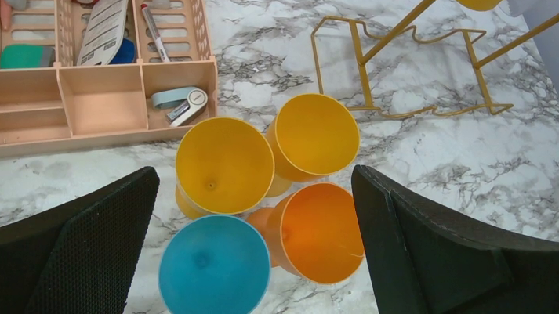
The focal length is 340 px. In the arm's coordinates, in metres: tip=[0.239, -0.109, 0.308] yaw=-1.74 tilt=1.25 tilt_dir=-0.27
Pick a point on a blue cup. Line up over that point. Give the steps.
Blue cup: at (215, 267)
Where the gripper would land: (211, 211)
Offset right in the picture ≈ 0.018 m
Offset up in the picture ≈ -0.043 m
Picture right, in the arm's axes = (cos(yaw), sin(yaw)) = (cos(-1.74), sin(-1.74)) = (-0.168, -0.986)
Picture up, in the arm's axes = (-sin(yaw), cos(yaw)) = (0.986, -0.168)
Move = offset right × picture right + offset up × picture up = 0.018 × (-0.168, -0.986) + (-0.043) × (0.986, -0.168) = (-0.045, -0.011) m
Target = tip + move = (0.239, -0.109) + (-0.045, -0.011) = (0.194, -0.120) m
Length of the move = √((-0.045)² + (-0.011)²) = 0.046 m
Lined up before moving (within 0.02 m)? 0.046 ≥ 0.02, so no
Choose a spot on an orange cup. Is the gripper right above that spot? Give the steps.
Orange cup: at (307, 228)
Where the gripper would land: (211, 211)
Offset right in the picture ≈ 0.116 m
Offset up in the picture ≈ -0.003 m
Picture right, in the arm's axes = (cos(yaw), sin(yaw)) = (cos(-1.74), sin(-1.74)) = (-0.168, -0.986)
Picture up, in the arm's axes = (-sin(yaw), cos(yaw)) = (0.986, -0.168)
Move = offset right × picture right + offset up × picture up = 0.116 × (-0.168, -0.986) + (-0.003) × (0.986, -0.168) = (-0.022, -0.114) m
Target = tip + move = (0.239, -0.109) + (-0.022, -0.114) = (0.217, -0.223) m
Length of the move = √((-0.022)² + (-0.114)²) = 0.116 m
Lined up (within 0.02 m)? 0.116 ≥ 0.02, so no
